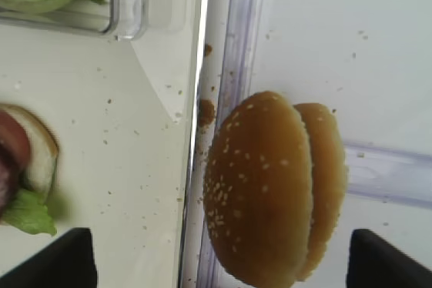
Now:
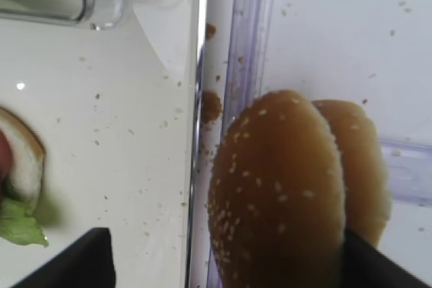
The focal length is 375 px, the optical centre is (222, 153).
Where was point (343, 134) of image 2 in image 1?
[311, 123]
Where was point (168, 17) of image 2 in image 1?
[173, 36]
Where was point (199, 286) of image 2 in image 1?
[190, 279]
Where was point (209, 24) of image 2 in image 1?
[206, 43]
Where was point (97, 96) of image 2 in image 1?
[109, 101]
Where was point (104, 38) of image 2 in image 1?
[119, 51]
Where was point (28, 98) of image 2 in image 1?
[48, 101]
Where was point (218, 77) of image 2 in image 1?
[213, 87]
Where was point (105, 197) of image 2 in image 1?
[109, 192]
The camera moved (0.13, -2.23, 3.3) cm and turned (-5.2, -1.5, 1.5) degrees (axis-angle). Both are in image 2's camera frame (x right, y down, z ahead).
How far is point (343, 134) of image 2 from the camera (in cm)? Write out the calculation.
In image 1: (311, 123)
Lens distortion: small
With the camera's turn undone = (311, 123) rotated by (5.2, 1.5, -1.5) degrees = (321, 86)
Disparity in y = 86 - 134 = -48 px
Pixels from centre = 86 - 153 = -67 px
Depth = (focal length × move down - pixels from centre × move ahead) / disparity = (375 × (-2.23) - (-67) × 3.3) / (-48) = (-836.25 - (-221.1)) / (-48) = -615.15 / (-48) = 12.8 cm
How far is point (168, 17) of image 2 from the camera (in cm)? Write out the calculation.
In image 1: (173, 36)
Lens distortion: small
With the camera's turn undone = (173, 36) rotated by (5.2, 1.5, -1.5) degrees = (178, -1)
Disparity in y = -1 - 17 = -18 px
Pixels from centre = -1 - 153 = -154 px
Depth = (focal length × move down - pixels from centre × move ahead) / disparity = (375 × (-2.23) - (-154) × 3.3) / (-18) = (-836.25 - (-508.2)) / (-18) = -328.05 / (-18) = 18.2 cm
